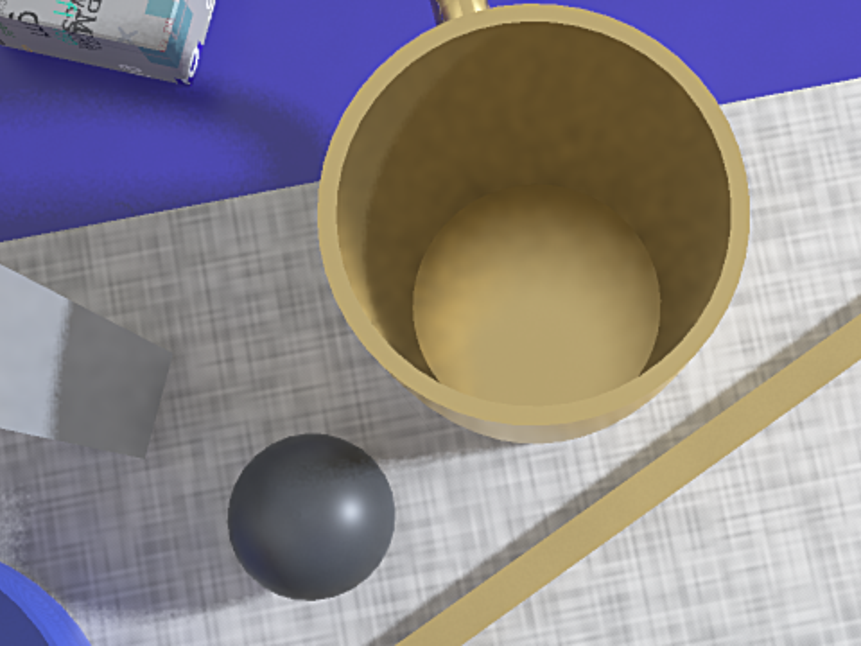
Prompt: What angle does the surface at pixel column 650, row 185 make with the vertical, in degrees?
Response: 3 deg

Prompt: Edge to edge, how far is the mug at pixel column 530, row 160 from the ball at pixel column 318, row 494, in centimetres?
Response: 2.0 centimeters

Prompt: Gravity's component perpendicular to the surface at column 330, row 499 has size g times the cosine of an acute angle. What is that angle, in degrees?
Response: 24 deg

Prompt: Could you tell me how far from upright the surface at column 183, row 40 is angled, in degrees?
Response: 0 deg

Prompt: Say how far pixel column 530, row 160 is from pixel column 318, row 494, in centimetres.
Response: 9.8 centimeters

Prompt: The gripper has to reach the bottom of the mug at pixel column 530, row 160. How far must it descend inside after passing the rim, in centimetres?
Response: 10.1 centimeters

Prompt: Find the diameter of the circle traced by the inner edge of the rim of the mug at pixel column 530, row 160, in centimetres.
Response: 7.3 centimeters

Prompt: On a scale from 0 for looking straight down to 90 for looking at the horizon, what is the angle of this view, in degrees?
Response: 10 deg

